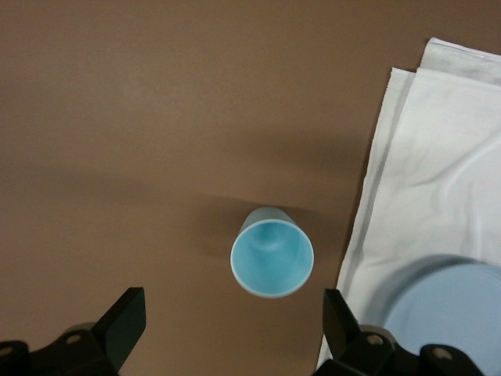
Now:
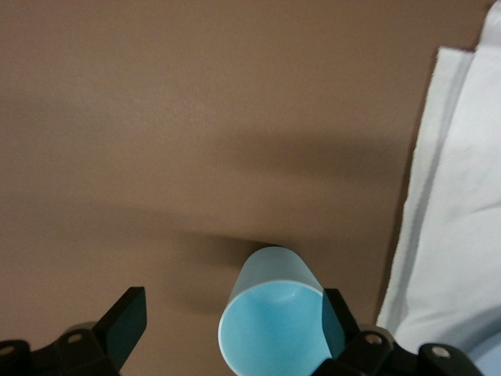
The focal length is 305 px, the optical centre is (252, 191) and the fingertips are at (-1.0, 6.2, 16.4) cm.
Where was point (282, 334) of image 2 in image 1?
[274, 267]
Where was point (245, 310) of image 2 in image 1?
[247, 249]
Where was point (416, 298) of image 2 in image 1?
[370, 249]
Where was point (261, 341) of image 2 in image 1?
[259, 268]
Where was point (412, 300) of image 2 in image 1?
[366, 250]
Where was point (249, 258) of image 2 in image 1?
[249, 214]
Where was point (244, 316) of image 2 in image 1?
[247, 252]
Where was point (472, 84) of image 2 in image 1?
[414, 94]
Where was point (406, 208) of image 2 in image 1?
[365, 182]
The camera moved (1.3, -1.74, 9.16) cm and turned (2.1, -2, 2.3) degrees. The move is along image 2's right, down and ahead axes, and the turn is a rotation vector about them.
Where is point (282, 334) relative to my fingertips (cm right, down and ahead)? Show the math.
Match in image 1: (274, 267)
Lens distortion: small
With the camera's turn undone = (274, 267) rotated by (-2.1, 2, -2.3) degrees = (288, 278)
Shift in y = 278 - 334 = -56 px
Pixels from centre = 278 - 191 = 87 px
Depth = (focal length * move down - pixels from centre * move ahead) / shift = (305 * (-1.74) - 87 * 9.16) / (-56) = (-530.7 - 796.92) / (-56) = -1327.62 / (-56) = 23.7 cm
Right of the camera = (x - centre x) * depth / focal length = (282 - 252) * 23.7 / 305 = 2.3 cm
Down from the camera = (y - centre y) * depth / focal length = (334 - 191) * 23.7 / 305 = 11.1 cm
Offset = (right, down, depth) - fingertips = (2.3, 11.1, 23.7) - (-1.0, 6.2, 16.4) = (3.3, 4.9, 7.3) cm
Between the fingers? no
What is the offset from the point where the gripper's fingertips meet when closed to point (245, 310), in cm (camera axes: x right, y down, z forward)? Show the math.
Match in image 1: (247, 249)
Lens distortion: small
With the camera's turn undone = (247, 249) rotated by (-2.1, 2, -2.3) degrees = (260, 261)
Shift in y = 261 - 310 = -49 px
Pixels from centre = 261 - 191 = 70 px
Depth = (focal length * move down - pixels from centre * move ahead) / shift = (305 * (-1.74) - 70 * 9.16) / (-49) = (-530.7 - 641.2) / (-49) = -1171.9 / (-49) = 23.9 cm
Right of the camera = (x - centre x) * depth / focal length = (245 - 252) * 23.9 / 305 = -0.5 cm
Down from the camera = (y - centre y) * depth / focal length = (310 - 191) * 23.9 / 305 = 9.3 cm
Offset = (right, down, depth) - fingertips = (-0.5, 9.3, 23.9) - (-1.0, 6.2, 16.4) = (0.5, 3.1, 7.5) cm
Between the fingers? no
